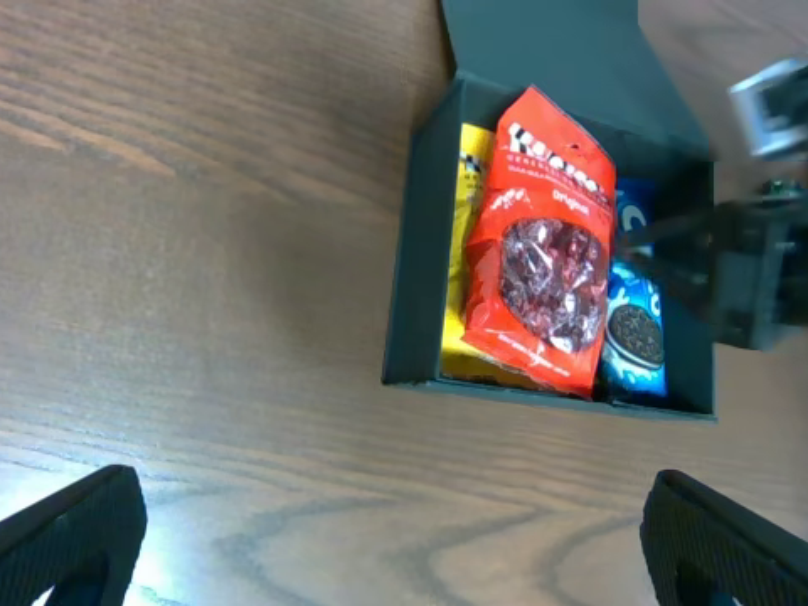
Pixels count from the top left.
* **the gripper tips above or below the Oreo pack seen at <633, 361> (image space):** below
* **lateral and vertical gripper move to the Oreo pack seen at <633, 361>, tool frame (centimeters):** right by 16.2, down by 12.2
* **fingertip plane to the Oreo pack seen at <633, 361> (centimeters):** 23.8
